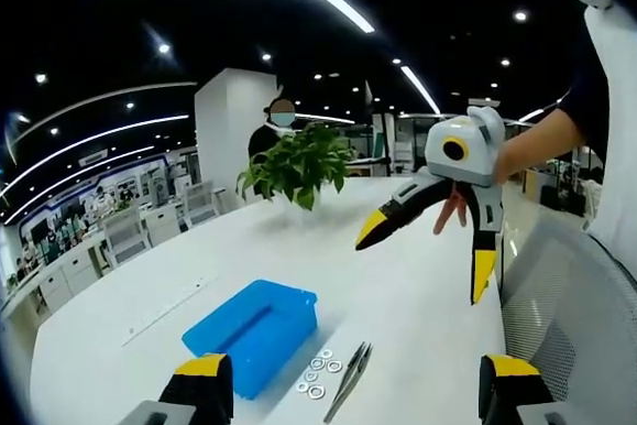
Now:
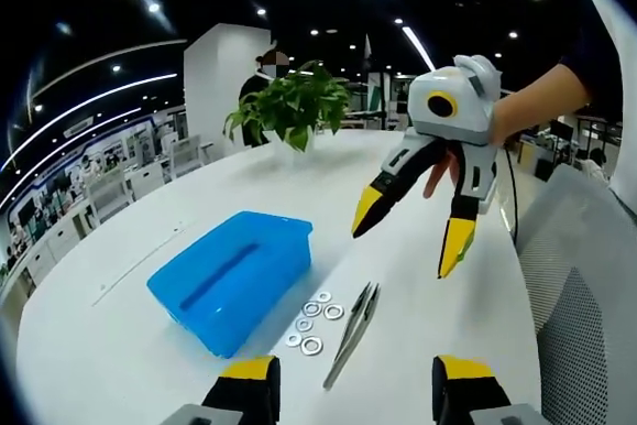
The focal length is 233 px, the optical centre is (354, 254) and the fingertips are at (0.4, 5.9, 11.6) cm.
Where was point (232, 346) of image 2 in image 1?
[254, 390]
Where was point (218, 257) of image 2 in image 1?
[240, 317]
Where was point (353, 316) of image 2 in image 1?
[349, 370]
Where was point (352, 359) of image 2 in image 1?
[347, 401]
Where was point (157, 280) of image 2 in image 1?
[191, 336]
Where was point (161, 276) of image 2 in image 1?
[194, 333]
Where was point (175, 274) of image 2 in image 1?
[205, 332]
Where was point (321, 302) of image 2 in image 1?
[325, 358]
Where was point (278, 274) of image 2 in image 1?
[290, 334]
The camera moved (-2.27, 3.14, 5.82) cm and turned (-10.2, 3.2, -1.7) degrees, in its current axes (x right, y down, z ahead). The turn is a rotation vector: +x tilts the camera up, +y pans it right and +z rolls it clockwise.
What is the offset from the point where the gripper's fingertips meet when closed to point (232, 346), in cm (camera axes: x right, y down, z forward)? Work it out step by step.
In image 1: (254, 390)
Lens distortion: too large to triangulate
Depth: about 16.7 cm
Right of the camera: about -10.4 cm
Down from the camera: about 7.8 cm
From the fingertips = (right, down, depth) - fingertips = (-10.4, 7.8, 16.7) - (0.4, 5.9, 11.6) = (-10.8, 1.9, 5.1) cm
Between the fingers? no
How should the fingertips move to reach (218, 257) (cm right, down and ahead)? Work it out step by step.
In image 1: (240, 317)
Lens distortion: too large to triangulate
Depth: about 25.6 cm
Right of the camera: about -17.1 cm
Down from the camera: about 0.4 cm
From the fingertips = (right, down, depth) - fingertips = (-17.1, 0.4, 25.6) - (0.4, 5.9, 11.6) = (-17.5, -5.5, 14.0) cm
Between the fingers? no
